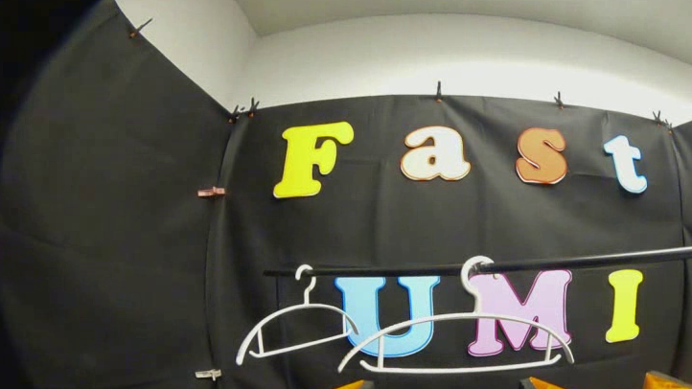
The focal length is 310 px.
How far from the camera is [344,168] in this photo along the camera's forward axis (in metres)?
1.073

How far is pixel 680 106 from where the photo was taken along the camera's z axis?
0.800 m

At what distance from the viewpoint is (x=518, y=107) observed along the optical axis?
0.993 metres

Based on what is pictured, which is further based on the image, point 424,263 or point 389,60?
point 389,60

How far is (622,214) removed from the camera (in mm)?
701

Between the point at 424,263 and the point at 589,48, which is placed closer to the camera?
the point at 424,263

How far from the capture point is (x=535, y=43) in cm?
126.2

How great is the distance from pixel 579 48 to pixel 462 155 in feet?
3.914

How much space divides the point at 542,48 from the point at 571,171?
0.960 m

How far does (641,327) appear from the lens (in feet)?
1.815

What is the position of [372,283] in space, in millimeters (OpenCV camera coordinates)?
(72, 303, 893)

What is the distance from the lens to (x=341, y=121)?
115.7 cm

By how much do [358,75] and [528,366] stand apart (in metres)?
1.504

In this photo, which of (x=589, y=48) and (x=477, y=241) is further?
(x=589, y=48)

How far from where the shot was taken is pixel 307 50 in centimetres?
156.4

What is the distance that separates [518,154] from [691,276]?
2.828ft

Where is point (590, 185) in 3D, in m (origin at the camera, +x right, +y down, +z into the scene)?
(0.790, -0.070, 0.777)
